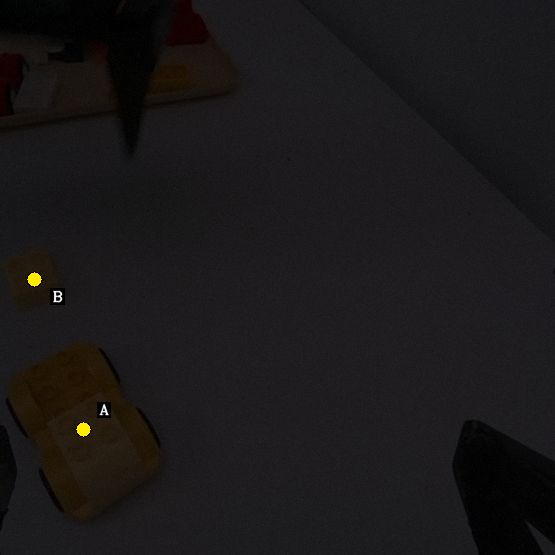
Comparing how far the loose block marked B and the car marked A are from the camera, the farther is the loose block.
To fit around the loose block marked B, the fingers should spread 3.3 centimetres.
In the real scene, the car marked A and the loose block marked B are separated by 12.6 centimetres, point to point.
